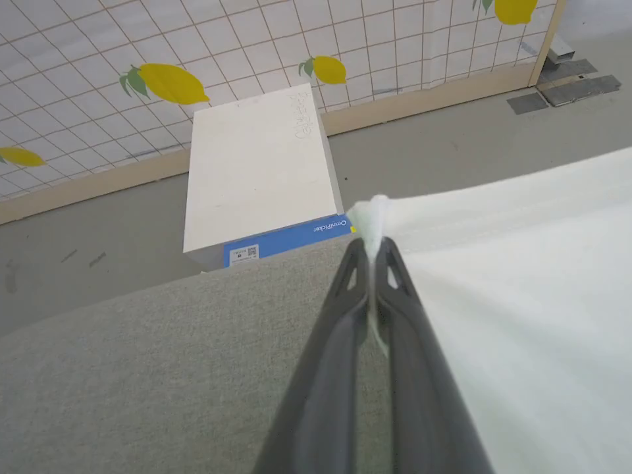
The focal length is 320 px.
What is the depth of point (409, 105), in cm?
65.3
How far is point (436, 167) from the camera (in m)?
0.606
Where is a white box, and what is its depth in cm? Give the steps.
Pixel: (263, 180)
Edge pixels: (188, 194), (331, 158)
Apparent size = √((331 − 188)² + (194 − 158)²) = 147 px
Physical size ≈ 22.2 cm
Distance from the camera = focal length × physical size / apparent size = 320 × 22.2 / 147 = 48.3 cm
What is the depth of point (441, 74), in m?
0.606
